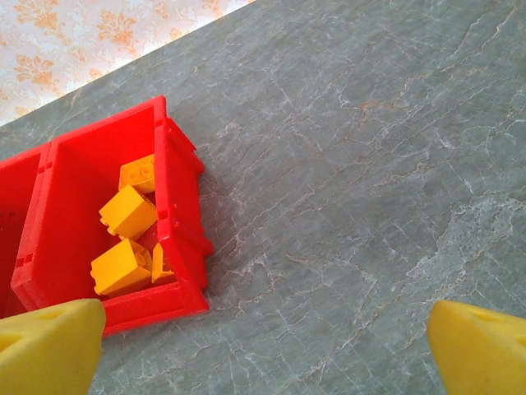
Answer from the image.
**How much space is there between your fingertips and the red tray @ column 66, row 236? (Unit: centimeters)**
24.5cm

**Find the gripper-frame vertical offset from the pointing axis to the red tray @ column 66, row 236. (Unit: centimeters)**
7.8cm down

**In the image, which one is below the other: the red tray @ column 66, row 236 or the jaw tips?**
the jaw tips

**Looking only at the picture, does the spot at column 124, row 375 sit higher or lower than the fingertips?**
lower

